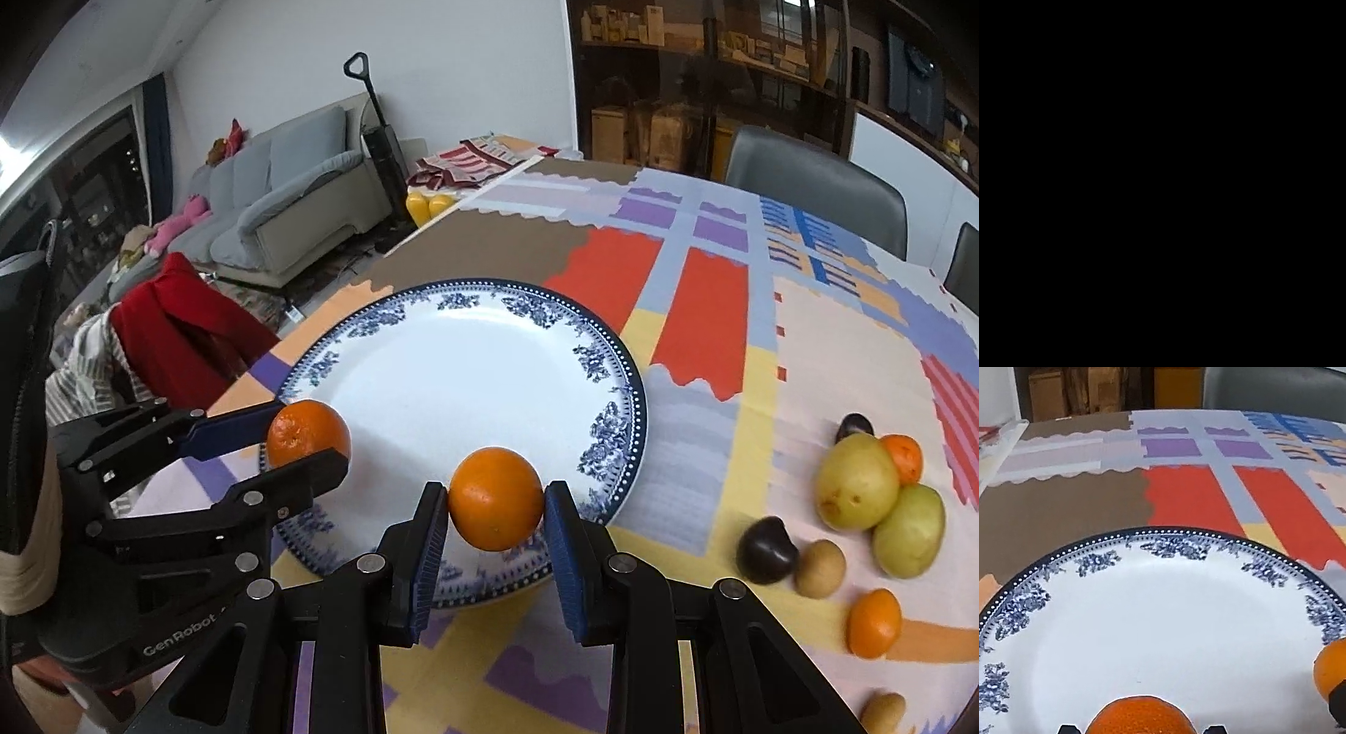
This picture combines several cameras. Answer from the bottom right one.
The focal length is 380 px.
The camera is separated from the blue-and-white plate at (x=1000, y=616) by 193 mm.
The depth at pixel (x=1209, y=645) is 191 mm.
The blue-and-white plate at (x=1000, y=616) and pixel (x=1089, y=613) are 51 mm apart.
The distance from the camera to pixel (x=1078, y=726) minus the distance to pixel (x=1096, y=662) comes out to -30 mm.
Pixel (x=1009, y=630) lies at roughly 187 mm from the camera.
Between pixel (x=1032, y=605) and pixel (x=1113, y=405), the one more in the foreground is pixel (x=1032, y=605).
